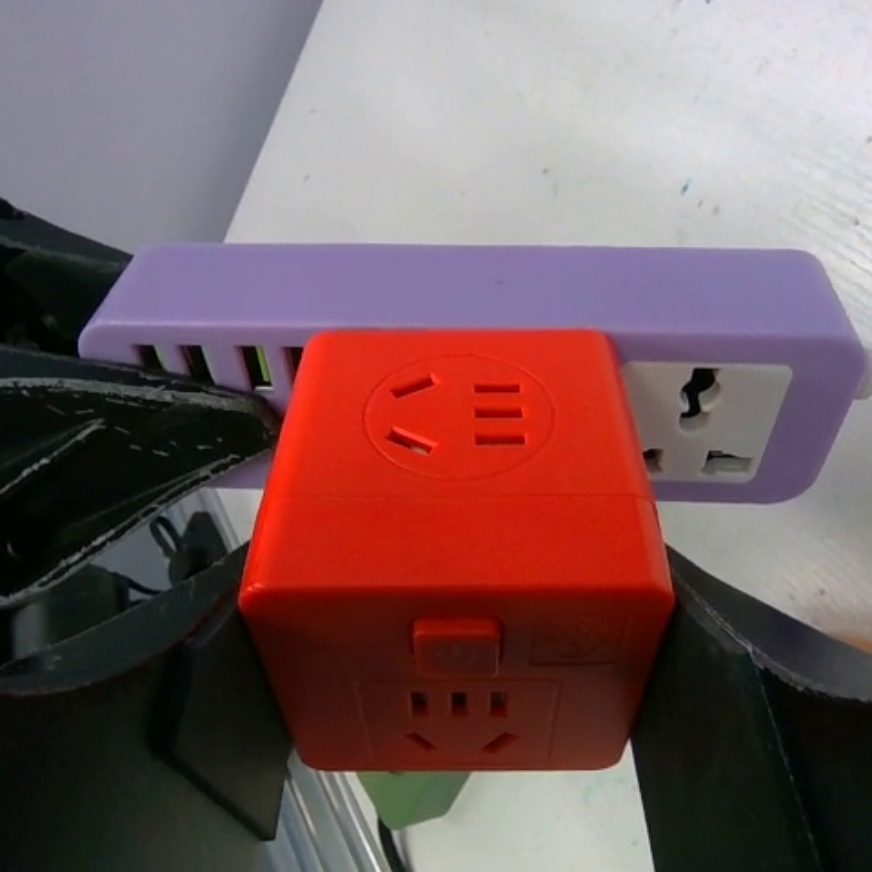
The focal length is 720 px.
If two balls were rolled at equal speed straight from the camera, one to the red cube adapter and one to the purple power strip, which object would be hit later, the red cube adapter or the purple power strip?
the purple power strip

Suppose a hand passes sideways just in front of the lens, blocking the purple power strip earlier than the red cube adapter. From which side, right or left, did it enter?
left

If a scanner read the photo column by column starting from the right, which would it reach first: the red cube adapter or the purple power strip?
the red cube adapter

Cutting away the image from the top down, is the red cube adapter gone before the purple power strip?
no

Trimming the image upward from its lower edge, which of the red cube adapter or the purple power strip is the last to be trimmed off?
the purple power strip

